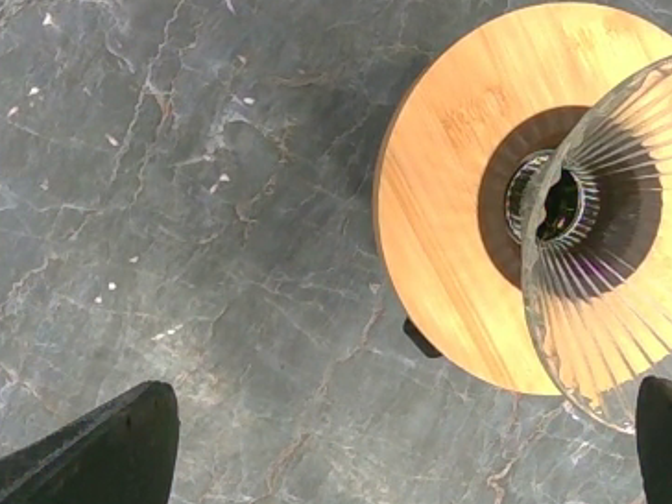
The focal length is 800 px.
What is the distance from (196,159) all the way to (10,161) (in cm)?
6.8

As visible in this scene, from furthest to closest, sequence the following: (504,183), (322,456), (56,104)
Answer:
(322,456), (56,104), (504,183)

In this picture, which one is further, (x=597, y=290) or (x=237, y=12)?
(x=237, y=12)

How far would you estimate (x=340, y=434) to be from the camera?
0.339 metres

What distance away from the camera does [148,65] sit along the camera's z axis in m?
0.313

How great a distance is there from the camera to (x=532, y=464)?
351mm

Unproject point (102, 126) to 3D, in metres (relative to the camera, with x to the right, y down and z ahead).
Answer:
(-0.087, -0.047, 0.314)

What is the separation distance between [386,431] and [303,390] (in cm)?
4.1

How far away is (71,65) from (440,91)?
152 millimetres

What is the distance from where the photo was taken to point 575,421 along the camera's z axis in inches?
13.82

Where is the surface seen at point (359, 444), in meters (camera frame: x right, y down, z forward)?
(0.011, 0.083, 0.341)

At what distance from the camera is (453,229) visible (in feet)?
0.775

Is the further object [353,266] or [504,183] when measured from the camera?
[353,266]

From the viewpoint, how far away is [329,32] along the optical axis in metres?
0.319

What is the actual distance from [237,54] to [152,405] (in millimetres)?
207

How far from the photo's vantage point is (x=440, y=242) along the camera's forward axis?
236 mm

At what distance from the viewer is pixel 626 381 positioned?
0.243 m

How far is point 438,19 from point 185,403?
0.609 feet

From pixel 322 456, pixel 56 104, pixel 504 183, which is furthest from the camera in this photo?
pixel 322 456

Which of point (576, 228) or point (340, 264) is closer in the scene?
point (576, 228)

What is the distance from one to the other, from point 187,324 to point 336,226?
0.072 meters

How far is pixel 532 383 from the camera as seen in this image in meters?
0.246

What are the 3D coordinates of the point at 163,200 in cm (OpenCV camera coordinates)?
(-6.6, -2.0, 32.0)
